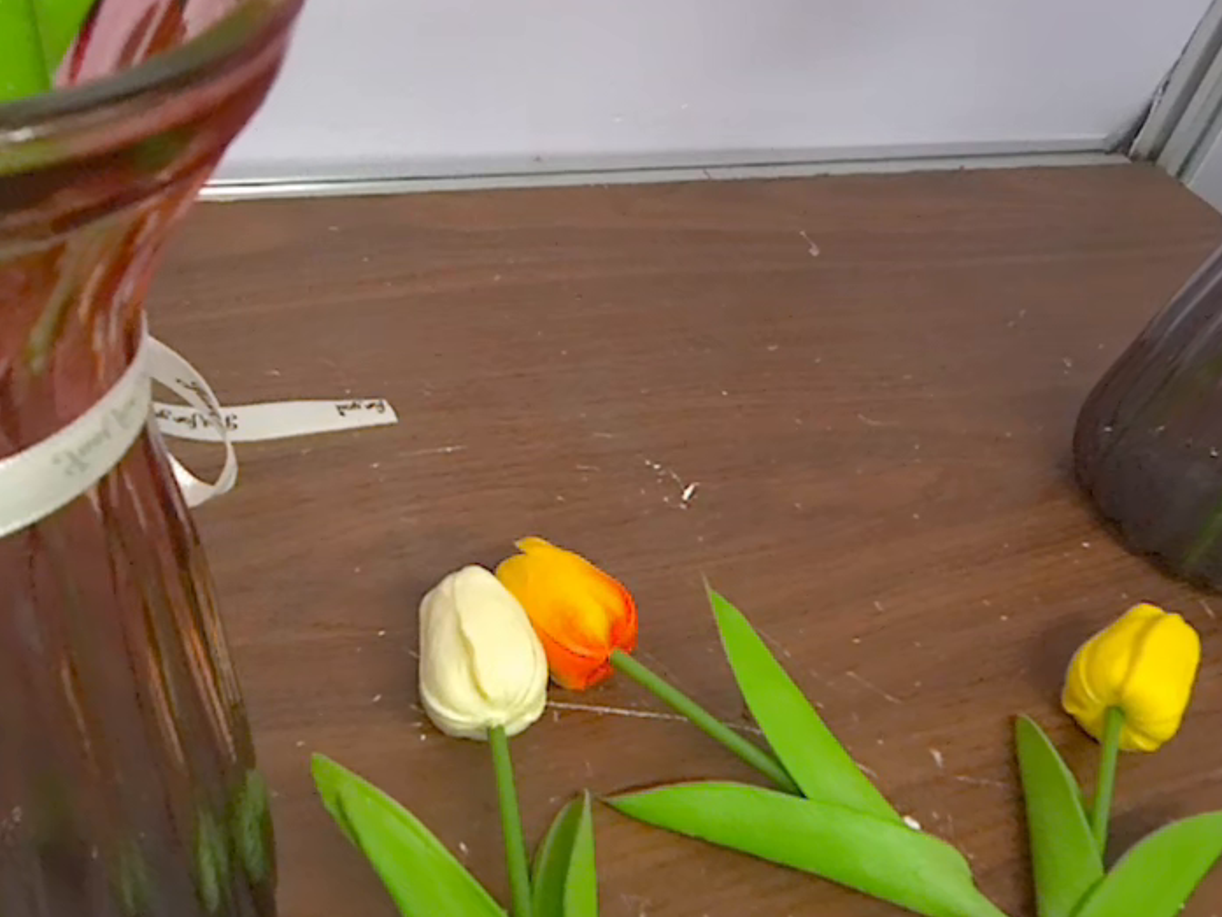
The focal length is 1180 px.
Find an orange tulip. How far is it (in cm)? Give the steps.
Position in the image: (579, 605)
Edge pixels: (537, 538), (609, 667)
Apparent span = sqrt((609 - 537)^2 + (667 - 538)^2) = 148 px
Physical span ≈ 4.0 cm
Depth = focal length * physical span / apparent span = 1180 * 4.0 / 148 = 31.9 cm
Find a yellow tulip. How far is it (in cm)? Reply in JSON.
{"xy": [1140, 665], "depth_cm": 36.3}
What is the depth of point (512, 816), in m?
0.30
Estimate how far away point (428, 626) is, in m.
0.33
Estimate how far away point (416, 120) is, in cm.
54.9
